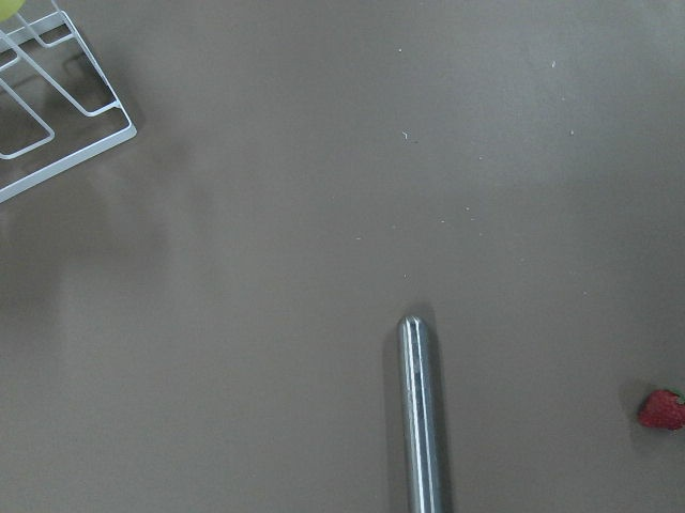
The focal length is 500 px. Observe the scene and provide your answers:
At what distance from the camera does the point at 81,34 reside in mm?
431

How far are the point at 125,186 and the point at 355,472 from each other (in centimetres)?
28.7

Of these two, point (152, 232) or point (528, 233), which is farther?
point (528, 233)

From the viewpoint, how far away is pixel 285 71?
439 mm

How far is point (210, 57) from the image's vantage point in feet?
1.431

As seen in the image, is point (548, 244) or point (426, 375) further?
point (548, 244)

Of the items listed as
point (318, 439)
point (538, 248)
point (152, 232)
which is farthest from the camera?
point (538, 248)

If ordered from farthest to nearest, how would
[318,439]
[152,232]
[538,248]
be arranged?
[538,248], [152,232], [318,439]

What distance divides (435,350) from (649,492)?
0.197 metres

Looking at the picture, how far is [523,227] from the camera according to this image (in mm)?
424

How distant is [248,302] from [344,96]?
0.199 m

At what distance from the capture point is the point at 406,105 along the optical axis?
17.39 inches

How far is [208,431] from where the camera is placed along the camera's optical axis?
0.364 meters

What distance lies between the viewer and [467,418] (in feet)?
1.257

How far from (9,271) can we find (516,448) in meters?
0.411

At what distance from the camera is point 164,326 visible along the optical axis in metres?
0.379

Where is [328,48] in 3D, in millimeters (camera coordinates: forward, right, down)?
(448, -14, -190)

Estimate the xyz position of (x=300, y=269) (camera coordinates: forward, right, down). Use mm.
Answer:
(398, -34, 8)

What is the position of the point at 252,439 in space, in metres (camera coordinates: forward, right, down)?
(0.365, -0.067, 0.132)

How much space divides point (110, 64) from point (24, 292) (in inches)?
8.01

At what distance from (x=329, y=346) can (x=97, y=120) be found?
266 mm

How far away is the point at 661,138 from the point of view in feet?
1.497

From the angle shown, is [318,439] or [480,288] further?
[480,288]
